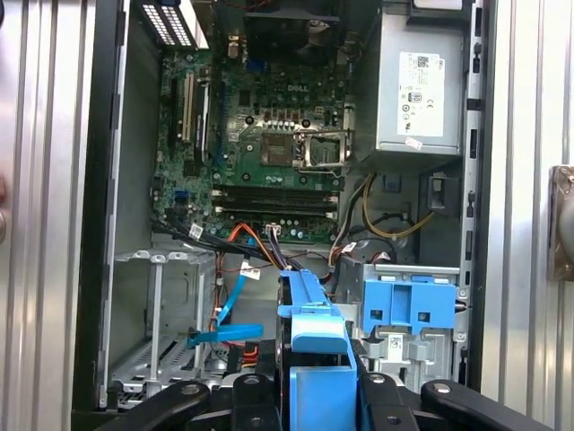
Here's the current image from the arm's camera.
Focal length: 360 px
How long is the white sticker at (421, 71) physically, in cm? About 7.8 centimeters.
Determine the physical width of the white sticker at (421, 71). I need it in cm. About 4.2 centimeters.
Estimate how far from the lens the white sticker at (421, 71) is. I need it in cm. About 32.9 centimeters.
